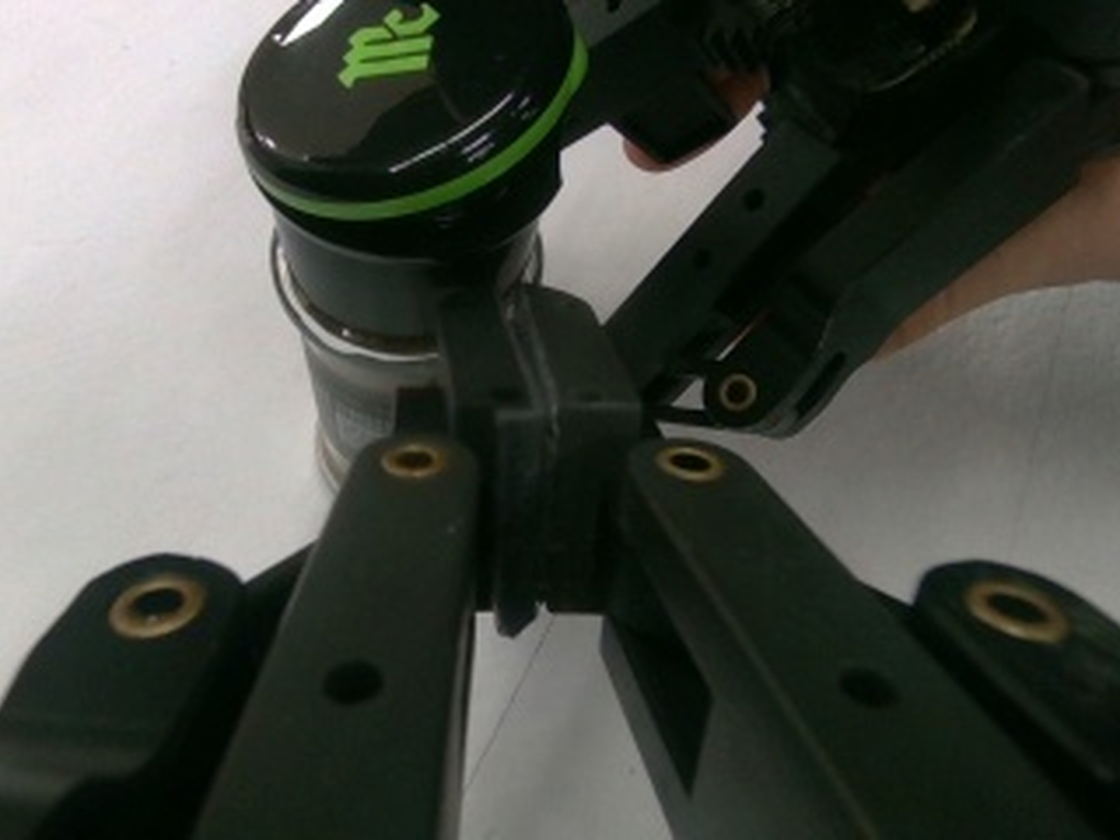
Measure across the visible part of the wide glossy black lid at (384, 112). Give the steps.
Real size ≈ 3.7 cm
Opposite edges: (239, 112), (561, 112)
Size in the image = 561 - 239 = 322 px
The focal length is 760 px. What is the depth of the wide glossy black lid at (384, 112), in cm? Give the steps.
Distance from the camera = focal length × real size / size in the image = 760 × 3.7 / 322 = 8.7 cm
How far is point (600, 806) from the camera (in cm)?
15.6
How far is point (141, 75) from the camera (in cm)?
23.7
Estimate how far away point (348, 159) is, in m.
0.083
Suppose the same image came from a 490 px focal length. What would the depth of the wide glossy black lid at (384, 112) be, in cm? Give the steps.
Distance from the camera = focal length × real size / size in the image = 490 × 3.7 / 322 = 5.6 cm
